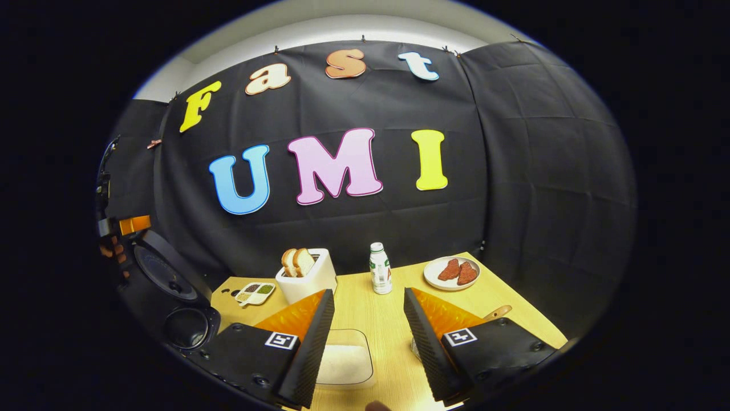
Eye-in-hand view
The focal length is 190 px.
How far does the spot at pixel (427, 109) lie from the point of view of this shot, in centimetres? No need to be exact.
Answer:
around 73 cm
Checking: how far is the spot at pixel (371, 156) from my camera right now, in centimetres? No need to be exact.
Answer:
around 74 cm
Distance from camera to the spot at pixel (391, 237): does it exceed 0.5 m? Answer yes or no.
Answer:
yes
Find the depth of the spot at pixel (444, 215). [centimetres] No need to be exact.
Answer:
around 84 cm
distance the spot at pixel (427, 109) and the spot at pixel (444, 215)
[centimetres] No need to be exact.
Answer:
around 61 cm
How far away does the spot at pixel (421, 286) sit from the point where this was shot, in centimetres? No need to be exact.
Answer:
around 55 cm
